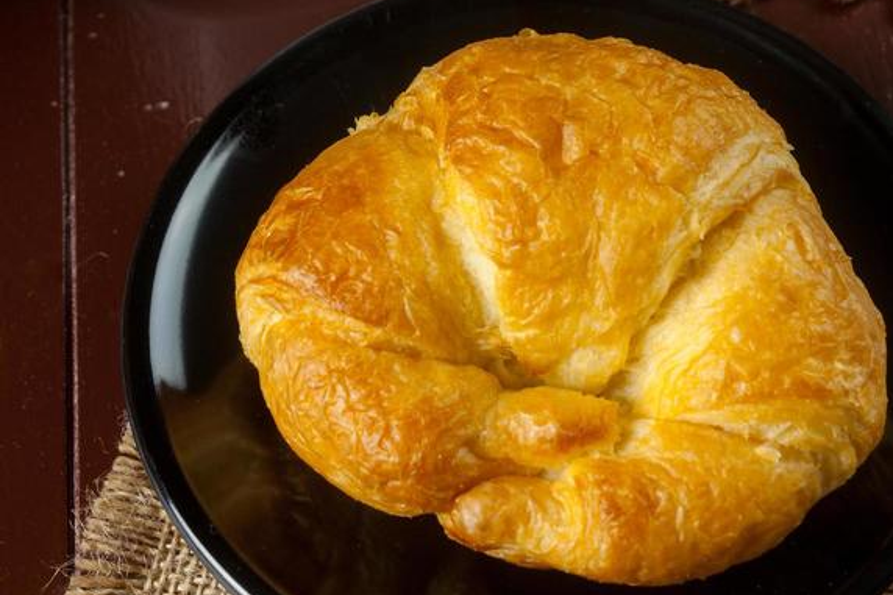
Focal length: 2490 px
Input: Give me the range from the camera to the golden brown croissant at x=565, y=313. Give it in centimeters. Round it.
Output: Roughly 47 cm
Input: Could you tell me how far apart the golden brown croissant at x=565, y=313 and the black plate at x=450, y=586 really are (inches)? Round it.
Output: Roughly 2 in
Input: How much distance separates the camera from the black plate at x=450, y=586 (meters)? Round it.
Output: Roughly 0.48 m
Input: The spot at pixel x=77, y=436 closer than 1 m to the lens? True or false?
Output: True
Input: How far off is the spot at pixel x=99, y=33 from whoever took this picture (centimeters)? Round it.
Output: Roughly 58 cm
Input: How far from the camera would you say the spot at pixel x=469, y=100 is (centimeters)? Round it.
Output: Roughly 49 cm
